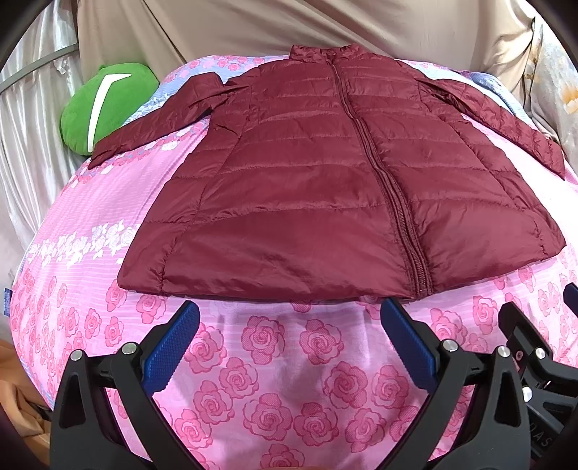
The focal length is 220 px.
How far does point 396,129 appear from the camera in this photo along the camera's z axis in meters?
0.260

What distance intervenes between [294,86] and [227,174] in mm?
294

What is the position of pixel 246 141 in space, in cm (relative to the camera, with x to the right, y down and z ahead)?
(-5.6, -12.7, 27.7)

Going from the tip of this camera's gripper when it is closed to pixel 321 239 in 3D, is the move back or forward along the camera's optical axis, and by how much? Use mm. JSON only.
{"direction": "forward", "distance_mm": 29}

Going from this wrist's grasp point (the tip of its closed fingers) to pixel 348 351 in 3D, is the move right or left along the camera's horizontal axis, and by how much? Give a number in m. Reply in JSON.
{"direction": "right", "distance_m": 0.042}

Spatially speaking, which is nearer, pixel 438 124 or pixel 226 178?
pixel 226 178

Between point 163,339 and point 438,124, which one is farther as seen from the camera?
point 438,124

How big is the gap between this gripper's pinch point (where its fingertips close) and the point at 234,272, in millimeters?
42

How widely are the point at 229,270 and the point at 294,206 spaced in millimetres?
76

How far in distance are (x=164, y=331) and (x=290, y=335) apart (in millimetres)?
93

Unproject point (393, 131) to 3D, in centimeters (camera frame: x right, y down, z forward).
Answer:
(14.6, -14.4, 25.8)

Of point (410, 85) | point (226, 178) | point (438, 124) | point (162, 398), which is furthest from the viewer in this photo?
point (410, 85)

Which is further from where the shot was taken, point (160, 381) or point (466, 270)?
point (466, 270)

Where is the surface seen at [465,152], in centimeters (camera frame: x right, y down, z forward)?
(25.6, -12.0, 22.6)

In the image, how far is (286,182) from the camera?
20.7cm

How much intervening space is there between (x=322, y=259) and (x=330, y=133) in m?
0.190

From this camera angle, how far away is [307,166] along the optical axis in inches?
8.75

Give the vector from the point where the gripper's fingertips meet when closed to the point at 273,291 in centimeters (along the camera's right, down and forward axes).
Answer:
(-0.9, 0.2, 1.3)

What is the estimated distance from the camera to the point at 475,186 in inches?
7.16

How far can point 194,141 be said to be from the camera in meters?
0.331

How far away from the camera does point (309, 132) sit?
0.269 metres

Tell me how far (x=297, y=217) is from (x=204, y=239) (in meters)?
0.078

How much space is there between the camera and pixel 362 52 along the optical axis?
1.361ft

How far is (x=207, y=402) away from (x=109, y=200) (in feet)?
1.111

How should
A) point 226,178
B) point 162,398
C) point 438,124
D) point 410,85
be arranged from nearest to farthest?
1. point 162,398
2. point 226,178
3. point 438,124
4. point 410,85

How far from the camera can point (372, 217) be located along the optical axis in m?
0.171

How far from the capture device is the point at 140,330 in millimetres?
153
